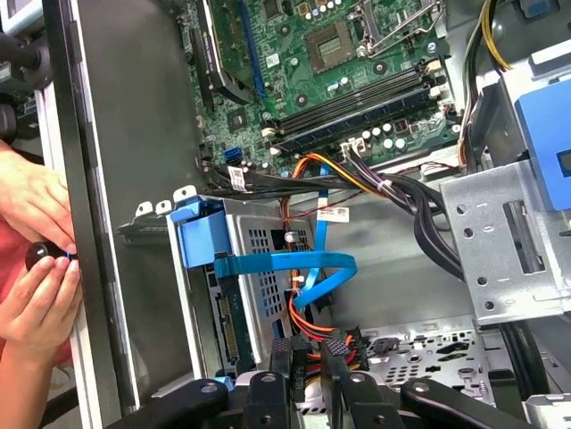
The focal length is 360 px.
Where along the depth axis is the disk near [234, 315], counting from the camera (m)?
About 0.208 m

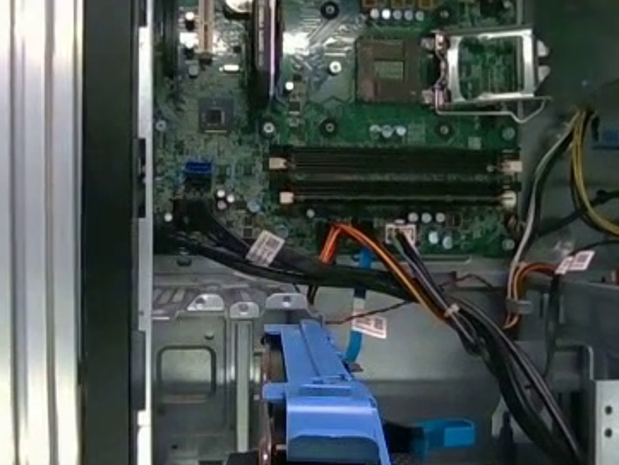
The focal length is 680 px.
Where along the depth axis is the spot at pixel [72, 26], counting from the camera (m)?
About 0.427 m

